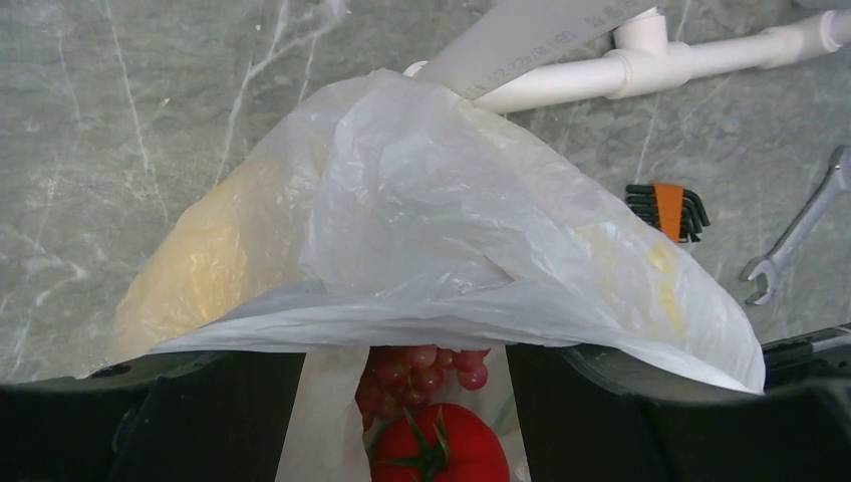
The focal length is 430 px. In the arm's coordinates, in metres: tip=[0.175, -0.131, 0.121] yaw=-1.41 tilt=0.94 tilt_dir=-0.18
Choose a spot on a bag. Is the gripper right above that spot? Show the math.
Bag: pixel (433, 233)
Going straight down, the gripper lands at: (406, 294)
Offset right in the picture ≈ -0.003 m
Offset up in the picture ≈ 0.022 m
Picture right, in the arm's axes = (cos(yaw), sin(yaw)) = (cos(-1.41), sin(-1.41)) = (0.160, -0.987)
Picture up, in the arm's axes = (-sin(yaw), cos(yaw)) = (0.987, 0.160)
Move = offset right · picture right + offset up · picture up = -0.003 · (0.160, -0.987) + 0.022 · (0.987, 0.160) = (0.021, 0.006) m
Target = tip + move = (0.175, -0.131) + (0.021, 0.006) = (0.196, -0.125) m
Distance to move = √(0.021² + 0.006²) = 0.022 m
Lined up (within 0.02 m)? 0.022 ≥ 0.02, so no
